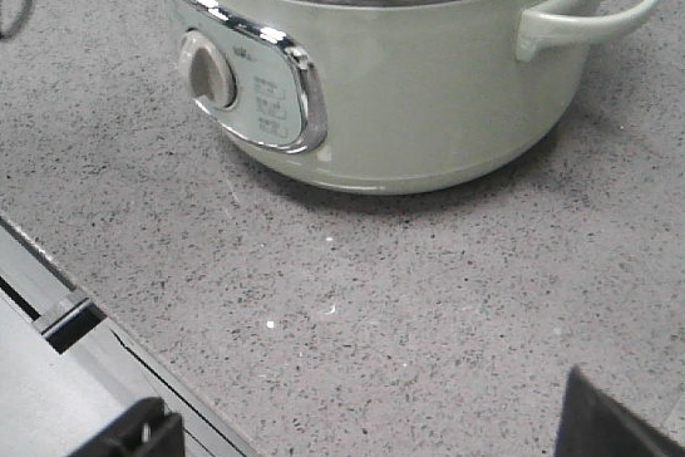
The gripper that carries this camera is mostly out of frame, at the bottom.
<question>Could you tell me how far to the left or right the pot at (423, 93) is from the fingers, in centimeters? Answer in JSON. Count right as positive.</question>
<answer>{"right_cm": 3}</answer>
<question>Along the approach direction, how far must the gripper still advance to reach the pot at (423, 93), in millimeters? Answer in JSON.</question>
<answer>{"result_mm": 200}</answer>
